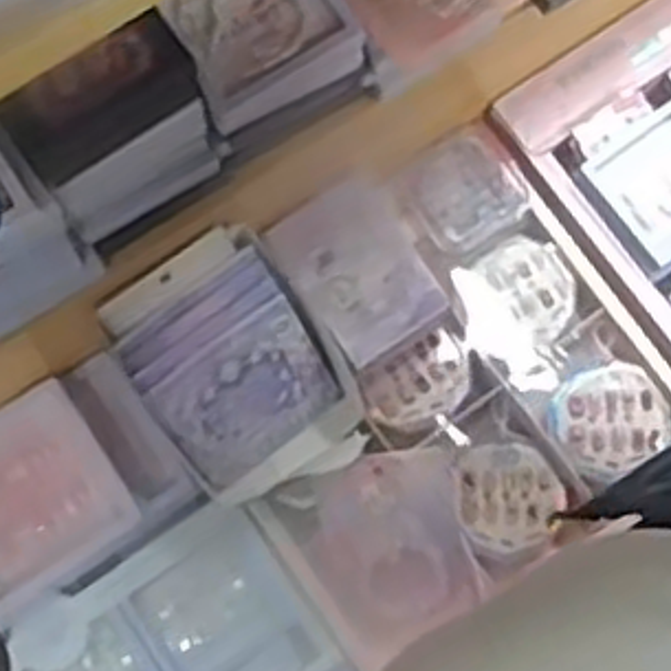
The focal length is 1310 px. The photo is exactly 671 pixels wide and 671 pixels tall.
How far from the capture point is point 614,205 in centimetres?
90.0

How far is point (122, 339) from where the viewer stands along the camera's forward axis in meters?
0.815

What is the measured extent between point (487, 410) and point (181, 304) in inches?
9.28

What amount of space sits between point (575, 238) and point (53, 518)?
0.397m

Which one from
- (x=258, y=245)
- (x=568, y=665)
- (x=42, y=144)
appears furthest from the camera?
(x=258, y=245)

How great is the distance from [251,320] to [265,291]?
0.020 m

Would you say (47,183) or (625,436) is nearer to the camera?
(47,183)

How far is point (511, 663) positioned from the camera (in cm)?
42.0

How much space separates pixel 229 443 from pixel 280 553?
84mm

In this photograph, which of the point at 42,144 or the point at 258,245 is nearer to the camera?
the point at 42,144

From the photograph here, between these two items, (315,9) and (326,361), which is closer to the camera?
(315,9)

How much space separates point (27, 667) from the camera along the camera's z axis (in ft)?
2.870

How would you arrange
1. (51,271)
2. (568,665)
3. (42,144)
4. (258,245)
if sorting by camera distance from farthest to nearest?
1. (258,245)
2. (51,271)
3. (42,144)
4. (568,665)

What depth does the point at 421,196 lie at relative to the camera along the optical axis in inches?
35.80

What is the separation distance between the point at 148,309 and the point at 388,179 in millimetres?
199

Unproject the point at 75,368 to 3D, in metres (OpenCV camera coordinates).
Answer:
(-0.171, 0.021, 0.875)

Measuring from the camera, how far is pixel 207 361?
2.682ft

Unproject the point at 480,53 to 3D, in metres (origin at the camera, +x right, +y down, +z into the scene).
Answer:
(0.101, -0.196, 0.898)

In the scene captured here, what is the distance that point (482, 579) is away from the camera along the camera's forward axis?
34.45 inches

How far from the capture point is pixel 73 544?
2.760 ft

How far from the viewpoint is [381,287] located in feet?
2.795

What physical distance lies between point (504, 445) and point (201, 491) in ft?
0.684

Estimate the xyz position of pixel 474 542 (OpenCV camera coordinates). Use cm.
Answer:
(9.4, 14.0, 89.3)
